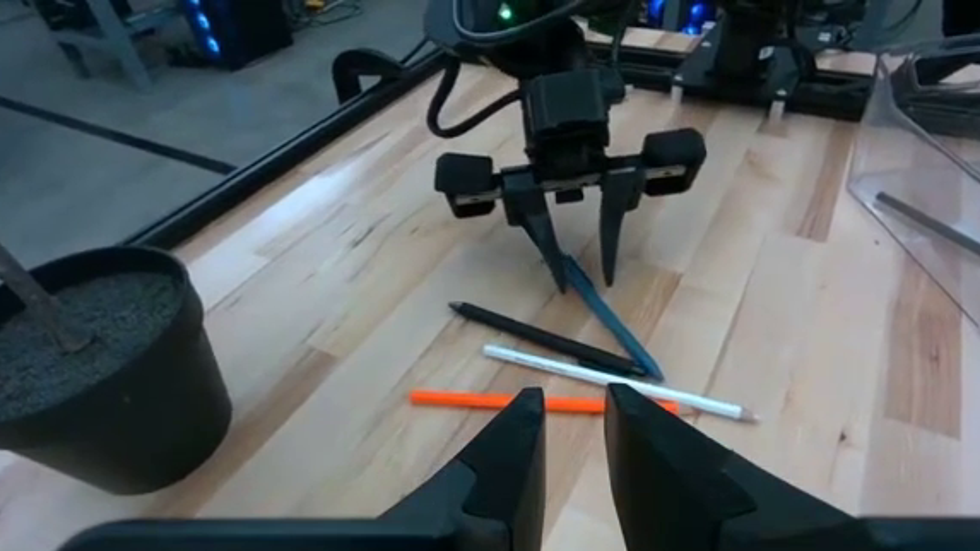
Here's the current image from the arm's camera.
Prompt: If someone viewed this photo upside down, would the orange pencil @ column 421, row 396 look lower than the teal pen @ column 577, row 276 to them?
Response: no

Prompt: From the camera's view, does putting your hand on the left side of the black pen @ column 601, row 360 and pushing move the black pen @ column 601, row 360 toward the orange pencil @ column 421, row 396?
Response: no

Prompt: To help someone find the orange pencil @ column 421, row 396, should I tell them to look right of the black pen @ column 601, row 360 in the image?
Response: no

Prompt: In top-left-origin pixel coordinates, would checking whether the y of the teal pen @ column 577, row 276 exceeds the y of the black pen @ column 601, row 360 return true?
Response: no

